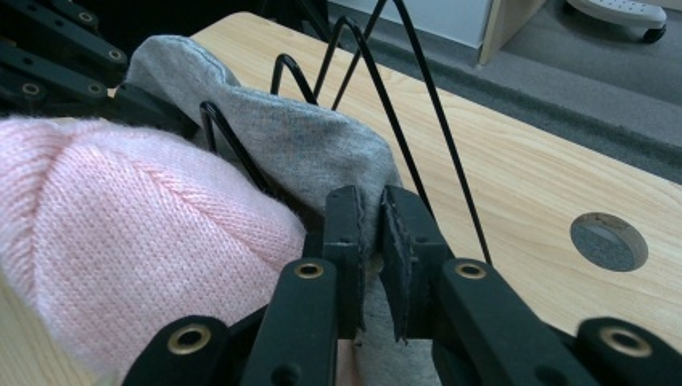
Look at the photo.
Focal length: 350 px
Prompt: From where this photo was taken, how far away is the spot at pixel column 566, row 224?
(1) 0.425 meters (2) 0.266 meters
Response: 2

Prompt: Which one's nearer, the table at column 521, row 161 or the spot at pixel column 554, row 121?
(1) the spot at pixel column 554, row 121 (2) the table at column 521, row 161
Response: 2

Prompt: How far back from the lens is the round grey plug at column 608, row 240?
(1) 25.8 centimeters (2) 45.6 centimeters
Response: 1

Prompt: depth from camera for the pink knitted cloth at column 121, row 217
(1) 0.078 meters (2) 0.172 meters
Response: 1

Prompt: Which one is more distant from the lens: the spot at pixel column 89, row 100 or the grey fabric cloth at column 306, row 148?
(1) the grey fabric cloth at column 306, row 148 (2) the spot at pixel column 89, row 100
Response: 2

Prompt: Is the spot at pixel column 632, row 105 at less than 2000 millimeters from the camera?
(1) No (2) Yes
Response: 2

